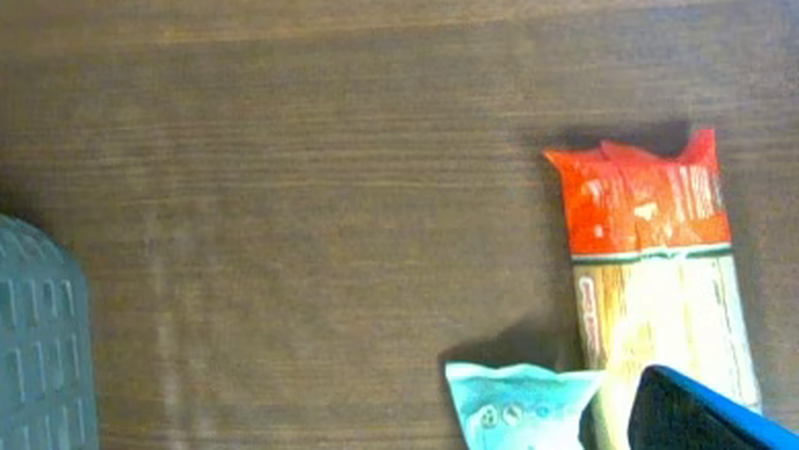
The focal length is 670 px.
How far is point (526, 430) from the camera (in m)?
0.361
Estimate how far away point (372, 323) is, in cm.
40.9
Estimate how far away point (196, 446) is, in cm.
41.7
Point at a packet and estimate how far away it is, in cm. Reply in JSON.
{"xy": [645, 212], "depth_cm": 35.1}
